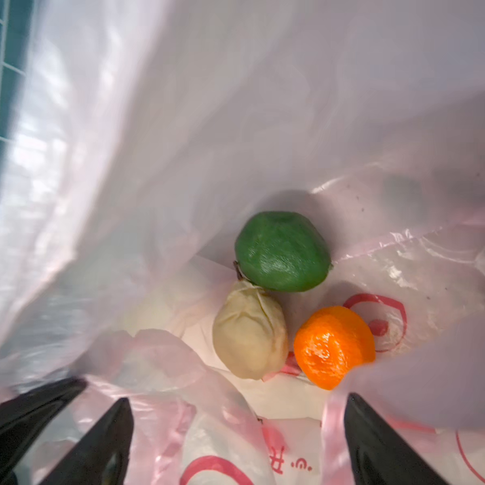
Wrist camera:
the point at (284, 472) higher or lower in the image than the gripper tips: lower
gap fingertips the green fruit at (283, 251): 14.4 cm
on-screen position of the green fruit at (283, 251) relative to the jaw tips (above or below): above
